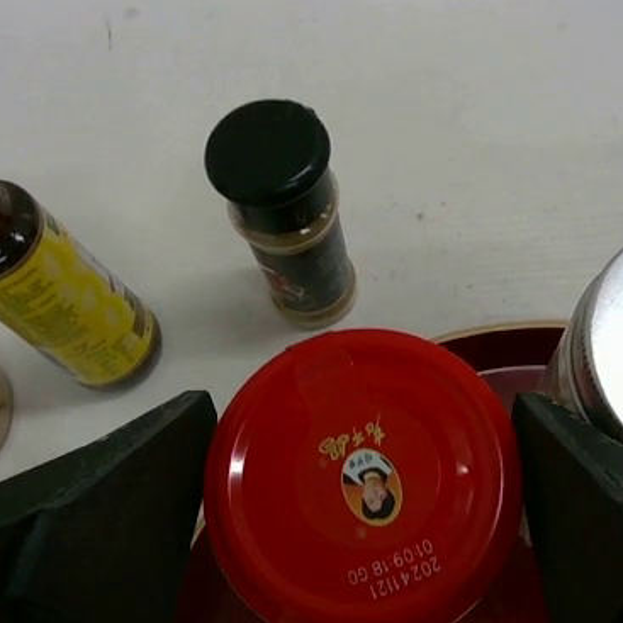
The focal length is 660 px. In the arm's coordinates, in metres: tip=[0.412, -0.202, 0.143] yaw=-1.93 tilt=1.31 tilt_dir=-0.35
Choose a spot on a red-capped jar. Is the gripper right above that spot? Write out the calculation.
Red-capped jar: pixel (365, 481)
Going straight down, the gripper lands at: (360, 407)
Offset right in the image ≈ 0.002 m
Offset up in the image ≈ -0.019 m
Image right, in the arm's axes = (cos(yaw), sin(yaw)) = (cos(-1.93), sin(-1.93)) = (-0.352, -0.936)
Image up, in the arm's axes = (-sin(yaw), cos(yaw)) = (0.936, -0.352)
Move = offset right × image right + offset up × image up = 0.002 × (-0.352, -0.936) + (-0.019) × (0.936, -0.352) = (-0.018, 0.005) m
Goal = tip + move = (0.412, -0.202) + (-0.018, 0.005) = (0.394, -0.197) m
Distance to move = √((-0.018)² + 0.005²) = 0.019 m
Lined up (within 0.02 m)? 0.019 < 0.02, so yes
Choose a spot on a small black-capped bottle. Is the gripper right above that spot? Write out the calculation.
Small black-capped bottle: pixel (267, 153)
Going straight down, the gripper lands at: (360, 407)
Offset right in the image ≈ -0.033 m
Offset up in the image ≈ 0.092 m
Image right, in the arm's axes = (cos(yaw), sin(yaw)) = (cos(-1.93), sin(-1.93)) = (-0.352, -0.936)
Image up, in the arm's axes = (-sin(yaw), cos(yaw)) = (0.936, -0.352)
Move = offset right × image right + offset up × image up = -0.033 × (-0.352, -0.936) + 0.092 × (0.936, -0.352) = (0.098, -0.001) m
Goal = tip + move = (0.412, -0.202) + (0.098, -0.001) = (0.510, -0.203) m
Distance to move = √(0.098² + (-0.001)²) = 0.098 m
Lined up (within 0.02 m)? 0.098 ≥ 0.02, so no
